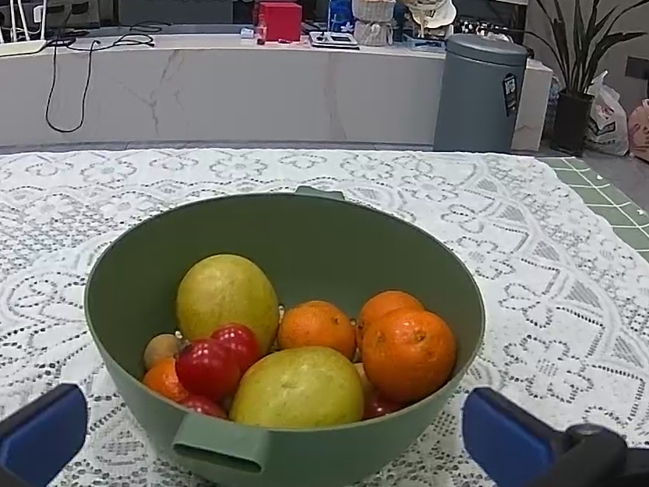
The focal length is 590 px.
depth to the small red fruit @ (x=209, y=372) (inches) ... 10.1
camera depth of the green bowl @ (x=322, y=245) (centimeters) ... 36.4
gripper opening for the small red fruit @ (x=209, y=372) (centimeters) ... 2.9
